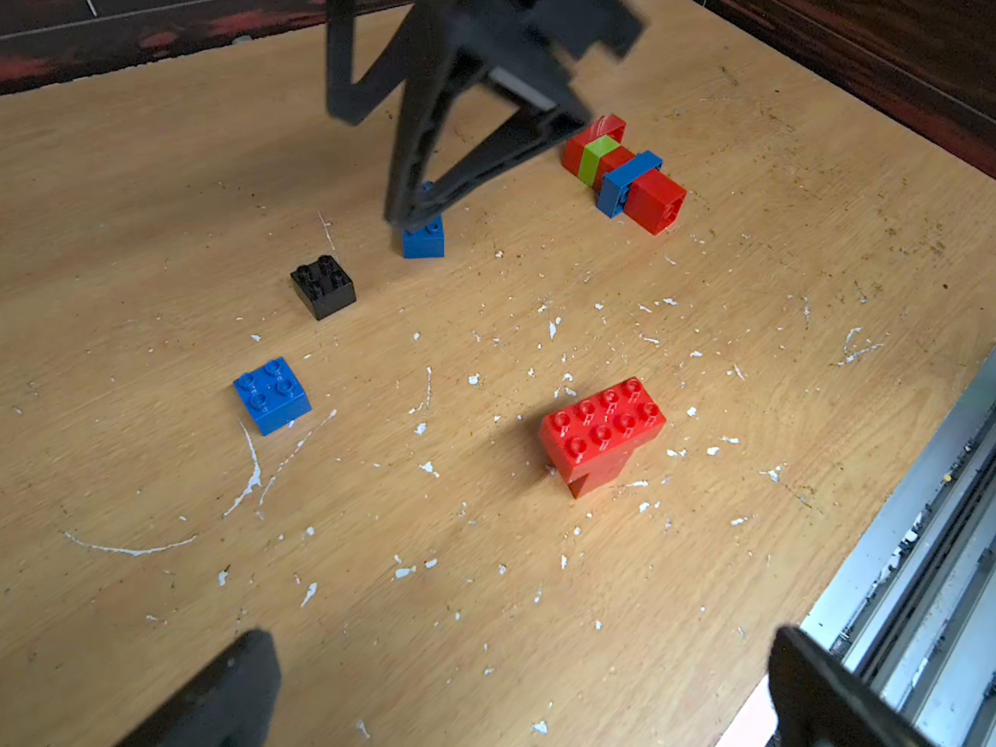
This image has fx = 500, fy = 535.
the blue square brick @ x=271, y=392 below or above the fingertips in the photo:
above
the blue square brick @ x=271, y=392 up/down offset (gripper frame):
down: 2.5 in
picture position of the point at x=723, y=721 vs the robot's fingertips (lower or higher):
lower
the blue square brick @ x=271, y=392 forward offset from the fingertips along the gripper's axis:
7.9 in
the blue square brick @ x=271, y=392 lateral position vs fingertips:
left: 5.6 in
